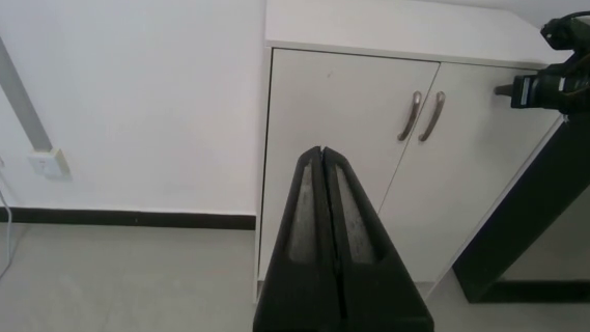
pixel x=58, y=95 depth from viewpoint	84.5 centimetres
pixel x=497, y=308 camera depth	112.3 centimetres
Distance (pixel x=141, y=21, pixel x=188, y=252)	72.0 centimetres
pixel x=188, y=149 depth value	97.8 centimetres
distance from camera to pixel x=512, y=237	93.4 centimetres
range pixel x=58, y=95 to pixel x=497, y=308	145.2 centimetres
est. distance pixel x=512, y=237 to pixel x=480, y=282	20.8 centimetres
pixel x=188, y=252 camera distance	113.1 centimetres
